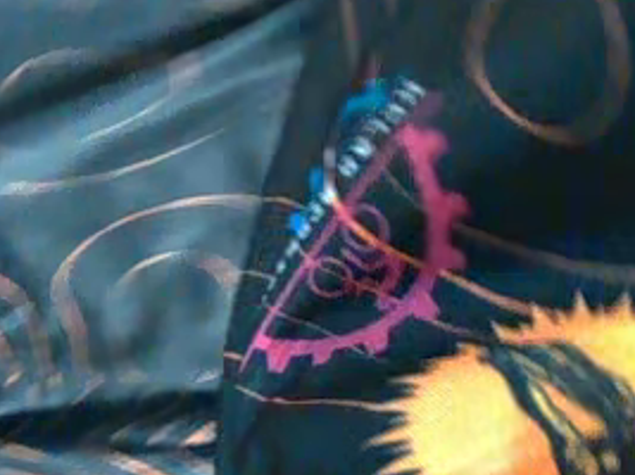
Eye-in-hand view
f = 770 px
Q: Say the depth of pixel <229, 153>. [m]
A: 0.176 m
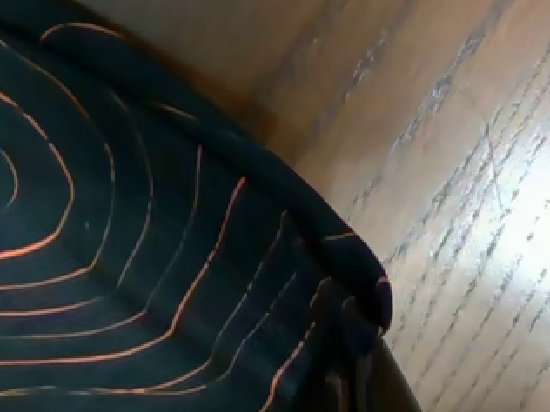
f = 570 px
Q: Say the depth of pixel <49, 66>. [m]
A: 0.135 m
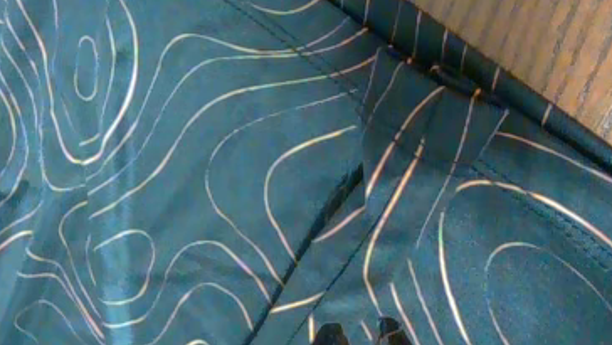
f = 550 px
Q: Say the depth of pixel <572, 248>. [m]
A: 0.133 m
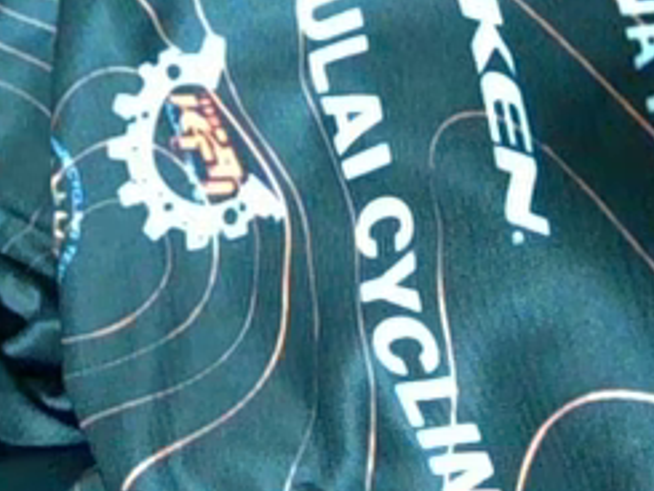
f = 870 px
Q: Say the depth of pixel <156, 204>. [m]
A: 0.197 m
